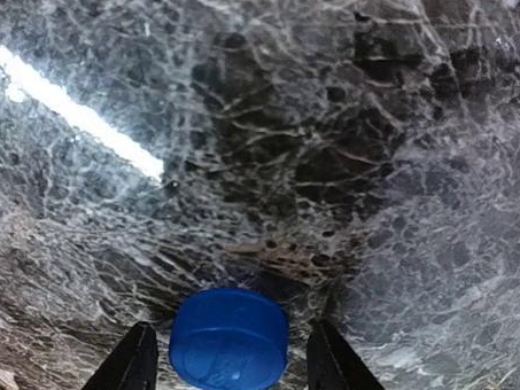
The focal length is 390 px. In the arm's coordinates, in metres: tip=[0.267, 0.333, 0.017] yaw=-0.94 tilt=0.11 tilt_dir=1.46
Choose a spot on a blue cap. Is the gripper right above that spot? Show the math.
Blue cap: at (229, 338)
Going straight down, the gripper lands at: (233, 341)
Offset right in the picture ~ 0.000 m
Offset up in the picture ~ 0.012 m
Picture right, in the arm's axes = (cos(yaw), sin(yaw)) = (cos(-0.94), sin(-0.94)) = (0.590, -0.808)
Picture up, in the arm's axes = (-sin(yaw), cos(yaw)) = (0.808, 0.590)
Move = offset right * picture right + offset up * picture up = 0.000 * (0.590, -0.808) + 0.012 * (0.808, 0.590) = (0.010, 0.007) m
New position = tip + move = (0.267, 0.333) + (0.010, 0.007) = (0.277, 0.340) m
Distance to move = sqrt(0.010**2 + 0.007**2) = 0.012 m
Lined up (within 0.02 m)? 0.012 < 0.02, so yes
